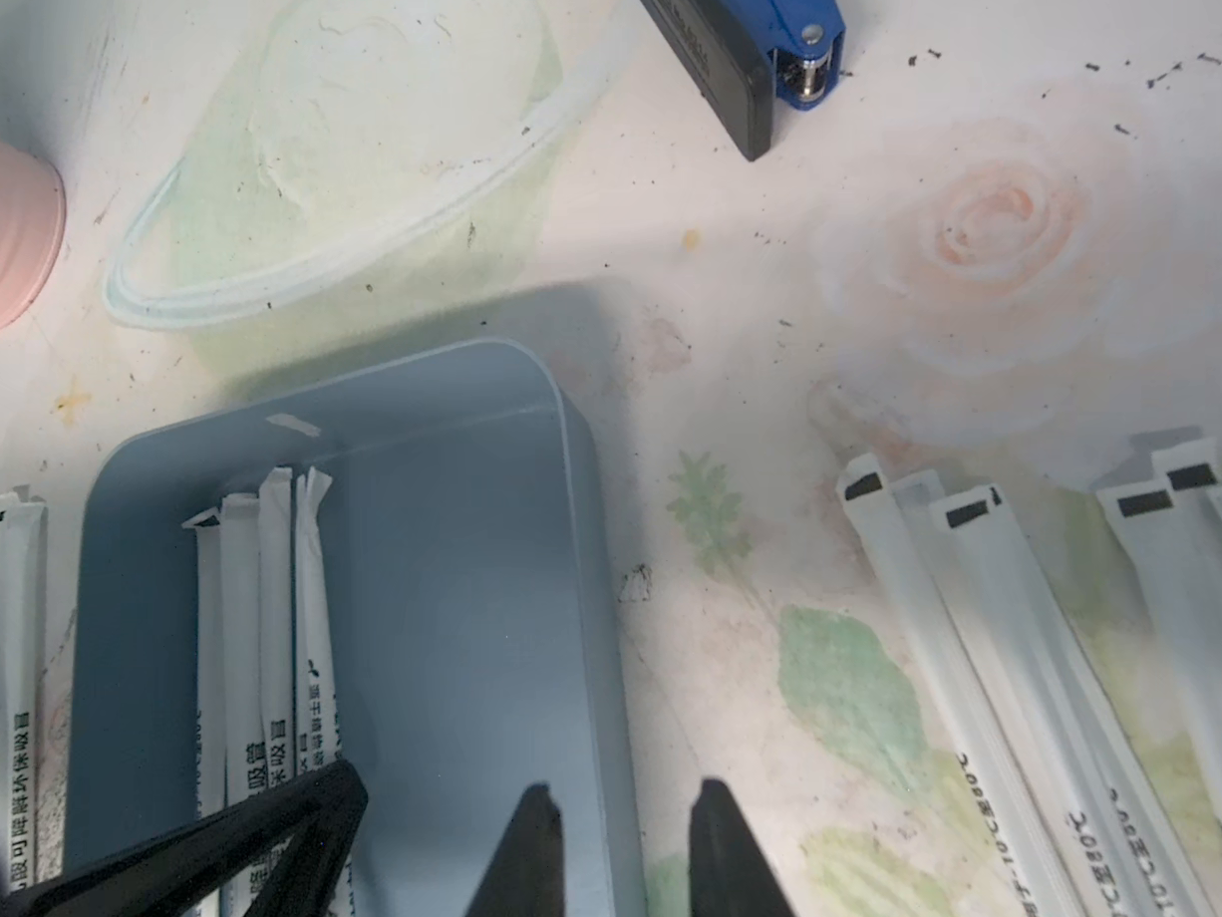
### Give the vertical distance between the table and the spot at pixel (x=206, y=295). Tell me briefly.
Its height is 0.0 in.

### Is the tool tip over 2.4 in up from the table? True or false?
true

